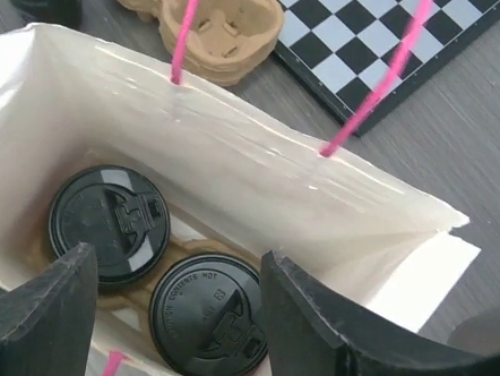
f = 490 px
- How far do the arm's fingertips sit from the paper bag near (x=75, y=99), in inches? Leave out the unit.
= 6.4
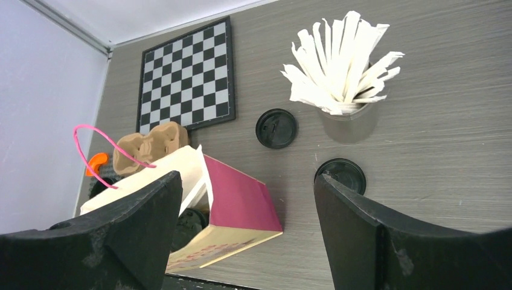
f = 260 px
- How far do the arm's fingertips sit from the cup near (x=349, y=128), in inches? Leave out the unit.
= 13.0
